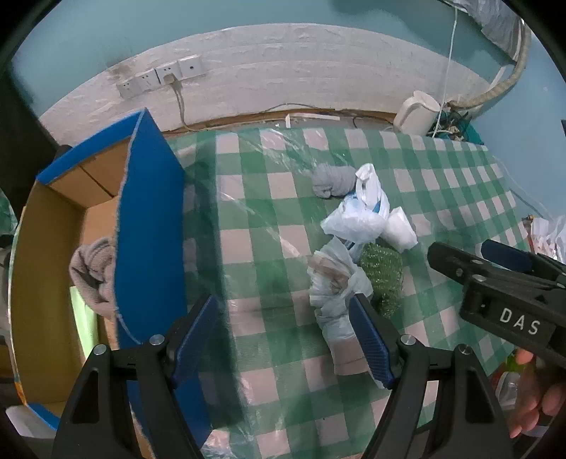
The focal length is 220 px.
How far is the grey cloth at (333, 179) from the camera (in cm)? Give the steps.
Actual size ≈ 3.4 cm
Endpoints: (333, 165), (333, 196)
Apparent size = 196 - 165 = 31 px
Distance from the camera = focal length * actual size / apparent size = 220 * 3.4 / 31 = 24.1 cm
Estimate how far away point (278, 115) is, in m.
0.78
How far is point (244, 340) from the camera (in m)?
0.18
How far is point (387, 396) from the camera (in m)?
0.17
